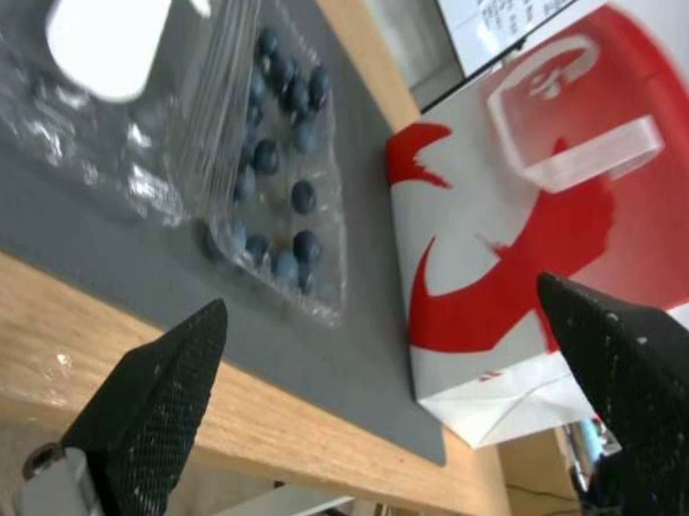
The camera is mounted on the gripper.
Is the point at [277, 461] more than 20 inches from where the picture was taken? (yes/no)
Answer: No.
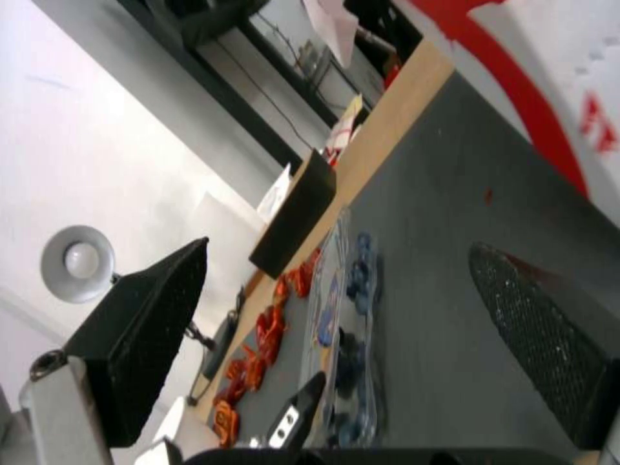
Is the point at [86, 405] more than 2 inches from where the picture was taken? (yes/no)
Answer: Yes.
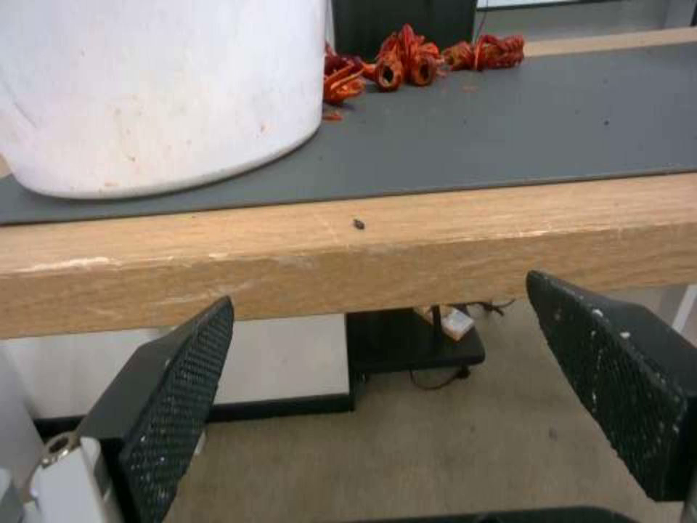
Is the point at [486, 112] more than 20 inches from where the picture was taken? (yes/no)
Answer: No.
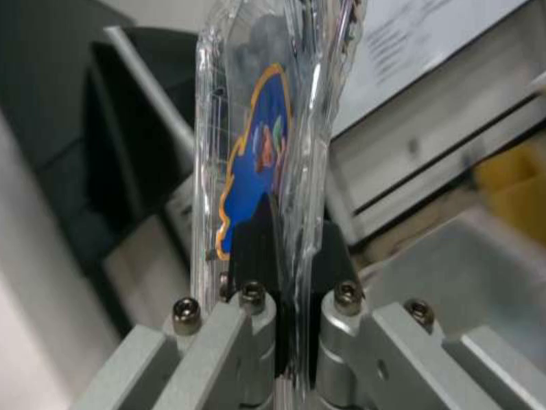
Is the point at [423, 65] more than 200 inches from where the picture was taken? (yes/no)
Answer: No.
